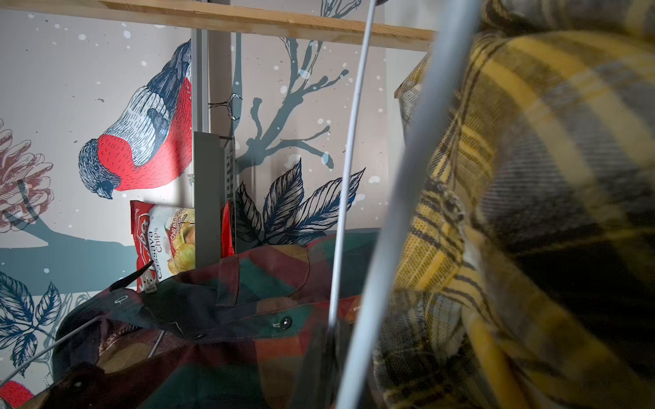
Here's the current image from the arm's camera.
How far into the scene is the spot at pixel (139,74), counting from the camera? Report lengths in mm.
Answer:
494 mm
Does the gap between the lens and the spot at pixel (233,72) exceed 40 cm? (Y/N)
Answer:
Y
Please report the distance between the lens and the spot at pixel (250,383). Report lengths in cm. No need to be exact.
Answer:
21 cm
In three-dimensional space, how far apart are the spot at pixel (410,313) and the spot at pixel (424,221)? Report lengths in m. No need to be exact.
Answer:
0.05 m
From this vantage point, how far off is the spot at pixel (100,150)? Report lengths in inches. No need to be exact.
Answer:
19 in
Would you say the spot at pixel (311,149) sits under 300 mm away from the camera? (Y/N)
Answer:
N
